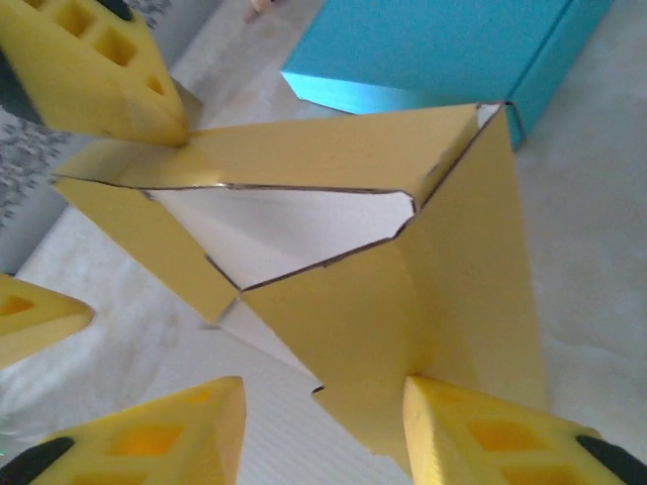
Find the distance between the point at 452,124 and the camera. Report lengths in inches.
About 2.7 inches.
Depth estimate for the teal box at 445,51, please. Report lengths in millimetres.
I'd estimate 217 millimetres.
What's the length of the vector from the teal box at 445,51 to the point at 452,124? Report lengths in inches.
Looks like 7.0 inches.
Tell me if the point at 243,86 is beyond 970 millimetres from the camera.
no
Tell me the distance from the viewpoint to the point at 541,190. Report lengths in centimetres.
18.6 centimetres or so.
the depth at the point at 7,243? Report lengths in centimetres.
60.2 centimetres, roughly.
